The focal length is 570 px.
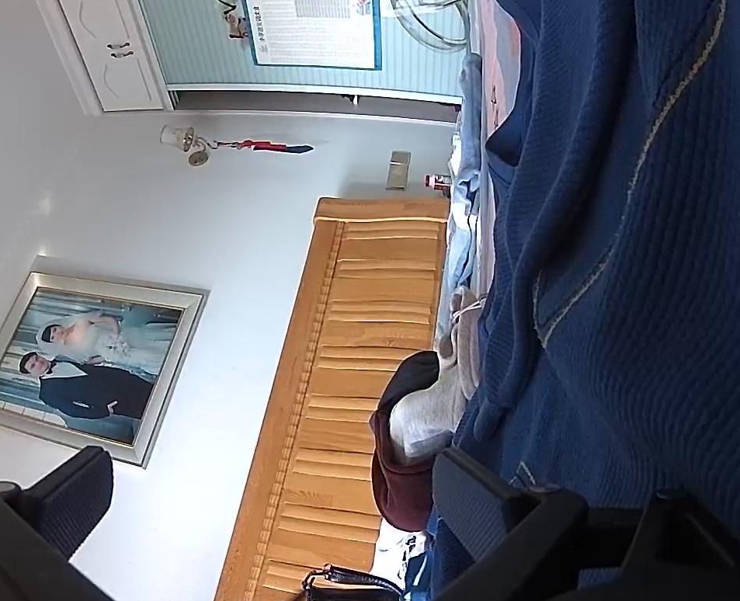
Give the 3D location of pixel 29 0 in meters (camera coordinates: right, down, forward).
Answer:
(-1.598, -1.512, 2.223)

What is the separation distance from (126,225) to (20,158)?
67.4cm

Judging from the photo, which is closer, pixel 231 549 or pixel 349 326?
pixel 231 549

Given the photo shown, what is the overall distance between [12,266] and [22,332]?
40.1 centimetres

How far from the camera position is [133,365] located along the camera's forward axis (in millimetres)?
2073

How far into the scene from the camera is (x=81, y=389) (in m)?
2.005

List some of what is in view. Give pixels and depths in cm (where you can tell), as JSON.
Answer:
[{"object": "dark blue knit sweater", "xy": [703, 203]}, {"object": "wooden headboard", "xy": [338, 397], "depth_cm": 184.3}, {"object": "maroon garment", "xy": [400, 482], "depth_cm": 68.6}]

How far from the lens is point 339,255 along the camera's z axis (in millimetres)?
2163

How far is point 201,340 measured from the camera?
2.136m

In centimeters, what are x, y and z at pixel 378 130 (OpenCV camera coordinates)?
(5.7, -83.7, 279.8)

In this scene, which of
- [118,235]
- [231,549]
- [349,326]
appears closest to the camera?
[231,549]

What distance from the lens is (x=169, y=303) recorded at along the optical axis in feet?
7.316

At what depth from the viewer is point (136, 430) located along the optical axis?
1924 millimetres

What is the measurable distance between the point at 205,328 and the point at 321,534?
3.105 ft

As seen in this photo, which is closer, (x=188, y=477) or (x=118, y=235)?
(x=188, y=477)

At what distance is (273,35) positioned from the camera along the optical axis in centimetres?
255.4

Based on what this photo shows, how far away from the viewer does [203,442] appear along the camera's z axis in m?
1.908

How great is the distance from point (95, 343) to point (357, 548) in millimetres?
1314
